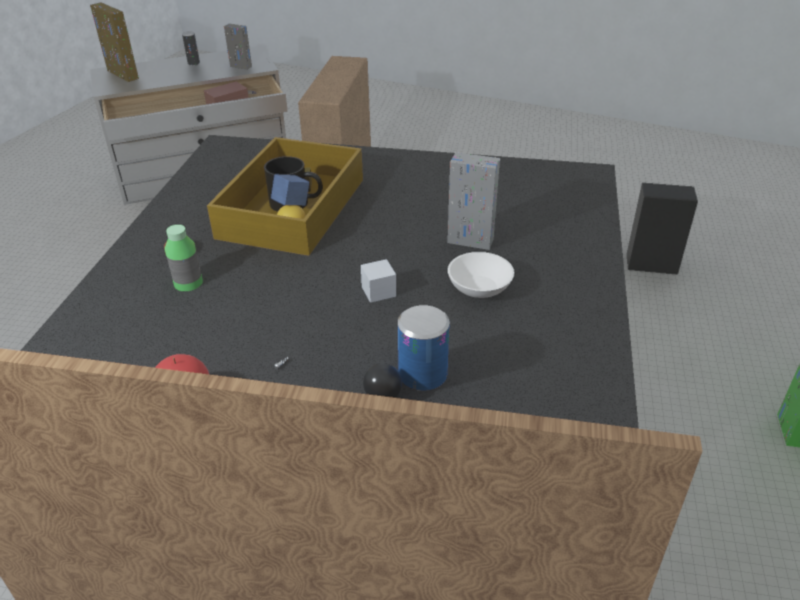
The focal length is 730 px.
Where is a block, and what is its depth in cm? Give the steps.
Location: (378, 280)
Endpoints: (374, 262), (382, 298)
Size in the image = √((382 − 374)² + (298 − 262)²) = 37 px
Physical size ≈ 6.4 cm
Depth = focal length × physical size / size in the image = 730 × 6.4 / 37 = 126.3 cm
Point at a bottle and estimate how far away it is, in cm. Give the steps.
Location: (182, 259)
Endpoints: (174, 225), (190, 290)
Size in the image = √((190 − 174)² + (290 − 225)²) = 67 px
Physical size ≈ 12.0 cm
Depth = focal length × physical size / size in the image = 730 × 12.0 / 67 = 130.7 cm
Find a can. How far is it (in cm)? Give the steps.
Location: (423, 347)
Endpoints: (423, 305), (423, 390)
Size in the image = 390 − 305 = 85 px
Physical size ≈ 12.6 cm
Depth = focal length × physical size / size in the image = 730 × 12.6 / 85 = 108.2 cm
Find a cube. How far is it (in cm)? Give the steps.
Location: (290, 190)
Endpoints: (273, 188), (307, 192)
Size in the image = √((307 − 273)² + (192 − 188)²) = 34 px
Physical size ≈ 6.4 cm
Depth = focal length × physical size / size in the image = 730 × 6.4 / 34 = 137.4 cm
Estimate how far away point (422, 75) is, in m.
4.172
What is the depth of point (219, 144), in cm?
174.0
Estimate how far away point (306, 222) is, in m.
1.331
